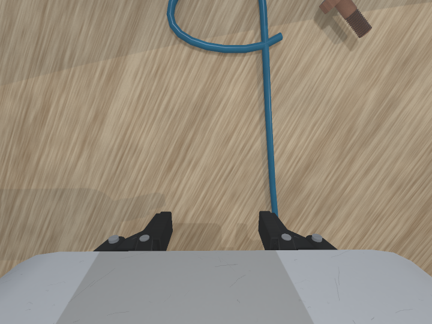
Q1. Estimate the distance that separates the bolt at pixel <348, 15> and point <430, 4>. Reply in plain English.
A1. The actual distance between the bolt at pixel <348, 15> and point <430, 4> is close to 8 cm.

Q2. At what distance from the camera does point <223, 183> appear? Reply in plain English.
A2. The depth of point <223, 183> is 19 cm.

Q3. From this vantage point, how far off is the bolt at pixel <348, 15>? Reply in plain English.
A3. The distance from the camera to the bolt at pixel <348, 15> is 15 cm.

Q4. Looking at this photo, what's the depth of point <430, 4>? Reply in plain English.
A4. Relative to the camera, point <430, 4> sits at a depth of 17 cm.

Q5. Distance of point <207, 158> from the lens? Reply in plain English.
A5. Measured from the camera, point <207, 158> is 19 cm away.

Q6. Estimate how far from the lens point <98, 193> is. Reply in plain English.
A6. The camera is separated from point <98, 193> by 19 cm.

